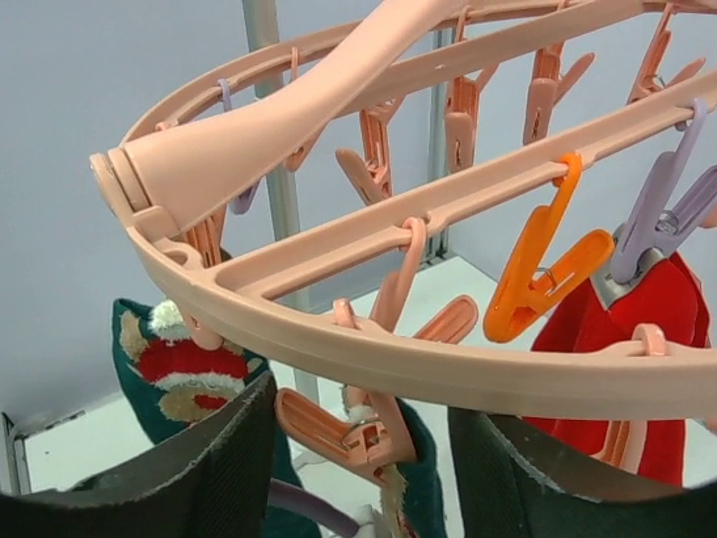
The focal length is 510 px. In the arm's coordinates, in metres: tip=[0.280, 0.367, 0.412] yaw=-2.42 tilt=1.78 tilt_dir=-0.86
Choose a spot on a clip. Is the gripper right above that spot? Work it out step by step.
Clip: at (522, 298)
Where the gripper would land: (366, 504)
Error right in the picture ≈ 0.058 m
Error up in the picture ≈ 0.043 m
Picture right, in the arm's axes = (cos(yaw), sin(yaw)) = (cos(-2.42), sin(-2.42)) = (-0.751, -0.661)
Picture up, in the arm's axes = (-sin(yaw), cos(yaw)) = (0.661, -0.751)
Move = error right × picture right + error up × picture up = 0.058 × (-0.751, -0.661) + 0.043 × (0.661, -0.751) = (-0.015, -0.071) m
New position = tip + move = (0.280, 0.367) + (-0.015, -0.071) = (0.265, 0.296) m
Distance to move = √((-0.015)² + (-0.071)²) = 0.073 m
Lined up (within 0.02 m)? 0.073 ≥ 0.02, so no
